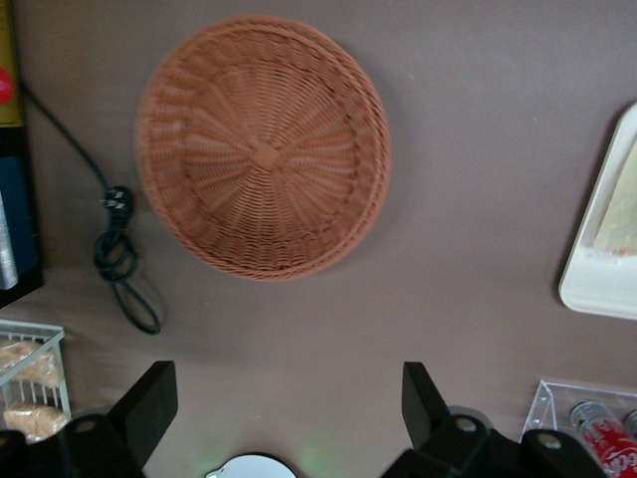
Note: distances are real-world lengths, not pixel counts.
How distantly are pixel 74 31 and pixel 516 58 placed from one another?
517 mm

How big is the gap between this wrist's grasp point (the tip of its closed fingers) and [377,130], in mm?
309

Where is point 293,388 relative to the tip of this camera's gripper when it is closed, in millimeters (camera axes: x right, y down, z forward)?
(-32, 173, 438)

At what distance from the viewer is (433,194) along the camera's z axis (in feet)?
1.587

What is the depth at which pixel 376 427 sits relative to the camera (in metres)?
0.610

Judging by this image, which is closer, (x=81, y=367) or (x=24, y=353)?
(x=24, y=353)

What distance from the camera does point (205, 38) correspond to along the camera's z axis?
0.398 meters

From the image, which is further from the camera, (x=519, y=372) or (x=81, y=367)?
(x=81, y=367)

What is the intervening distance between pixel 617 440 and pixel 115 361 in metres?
0.722

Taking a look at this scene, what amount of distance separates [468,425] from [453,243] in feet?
1.392

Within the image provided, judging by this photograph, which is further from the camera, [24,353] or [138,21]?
[24,353]

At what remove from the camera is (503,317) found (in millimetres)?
529

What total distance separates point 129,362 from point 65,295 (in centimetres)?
14.4

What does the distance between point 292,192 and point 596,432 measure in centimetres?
51.5

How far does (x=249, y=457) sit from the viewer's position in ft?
2.080

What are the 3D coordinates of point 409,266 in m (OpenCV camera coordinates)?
(0.118, 0.030, 0.518)

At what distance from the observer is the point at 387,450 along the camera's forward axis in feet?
2.046

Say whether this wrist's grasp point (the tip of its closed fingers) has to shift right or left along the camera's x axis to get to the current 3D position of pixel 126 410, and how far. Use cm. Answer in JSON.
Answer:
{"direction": "left", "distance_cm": 4.5}

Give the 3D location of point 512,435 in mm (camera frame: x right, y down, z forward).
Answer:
(294, 295, 590)

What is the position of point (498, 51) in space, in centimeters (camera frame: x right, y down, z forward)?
(19.7, -21.5, 42.6)

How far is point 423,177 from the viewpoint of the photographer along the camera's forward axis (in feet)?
1.570

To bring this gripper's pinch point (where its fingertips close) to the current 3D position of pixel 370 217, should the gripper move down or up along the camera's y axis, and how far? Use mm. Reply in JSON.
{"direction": "up", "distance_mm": 83}

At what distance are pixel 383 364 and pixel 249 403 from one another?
0.227 meters

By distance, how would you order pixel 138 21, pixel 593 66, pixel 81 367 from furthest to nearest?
pixel 81 367 > pixel 138 21 > pixel 593 66

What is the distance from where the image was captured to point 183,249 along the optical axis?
54.0 centimetres

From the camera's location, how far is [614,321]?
0.515 metres

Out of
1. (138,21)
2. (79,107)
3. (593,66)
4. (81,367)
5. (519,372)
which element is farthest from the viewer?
(81,367)
